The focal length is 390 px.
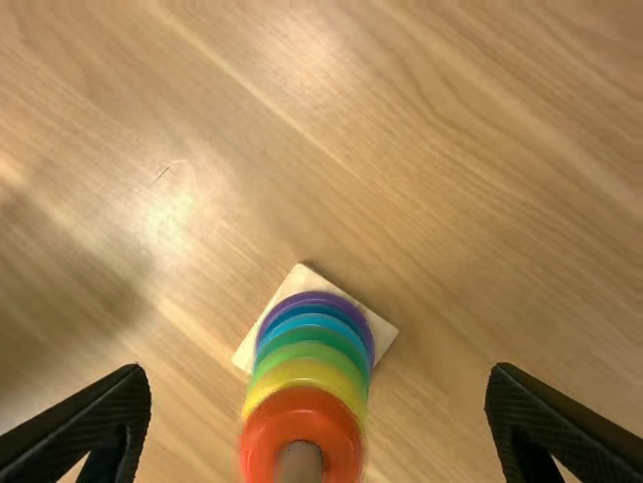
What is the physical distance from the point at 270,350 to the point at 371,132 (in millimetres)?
173

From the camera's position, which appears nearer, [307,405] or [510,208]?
[307,405]

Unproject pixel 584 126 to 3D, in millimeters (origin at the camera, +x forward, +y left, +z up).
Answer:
(280, -195, 85)

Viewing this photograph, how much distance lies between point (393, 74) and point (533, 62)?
0.102 meters

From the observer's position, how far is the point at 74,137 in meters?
0.287

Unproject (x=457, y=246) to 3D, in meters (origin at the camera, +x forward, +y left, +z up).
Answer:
(0.283, -0.103, -0.002)

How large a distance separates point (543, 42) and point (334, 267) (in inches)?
8.75

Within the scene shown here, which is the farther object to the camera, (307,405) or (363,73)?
(363,73)

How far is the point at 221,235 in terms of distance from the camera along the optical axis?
0.939ft

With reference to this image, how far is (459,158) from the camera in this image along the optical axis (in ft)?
0.926

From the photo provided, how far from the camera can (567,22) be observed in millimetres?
279

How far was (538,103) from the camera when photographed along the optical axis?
0.920ft

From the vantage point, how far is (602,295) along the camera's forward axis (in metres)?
0.281

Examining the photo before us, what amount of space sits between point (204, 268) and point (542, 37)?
0.975ft

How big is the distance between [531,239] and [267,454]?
241mm

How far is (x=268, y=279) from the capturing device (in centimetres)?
28.6

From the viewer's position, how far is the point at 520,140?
28.1 centimetres

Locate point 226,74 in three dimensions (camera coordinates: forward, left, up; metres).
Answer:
(0.285, 0.065, 0.123)

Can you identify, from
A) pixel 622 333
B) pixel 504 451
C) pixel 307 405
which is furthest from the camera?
pixel 622 333

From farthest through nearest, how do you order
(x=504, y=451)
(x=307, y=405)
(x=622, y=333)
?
(x=622, y=333), (x=307, y=405), (x=504, y=451)

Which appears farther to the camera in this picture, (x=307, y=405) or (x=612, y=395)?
(x=612, y=395)

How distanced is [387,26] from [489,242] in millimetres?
173

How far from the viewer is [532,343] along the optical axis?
0.927ft
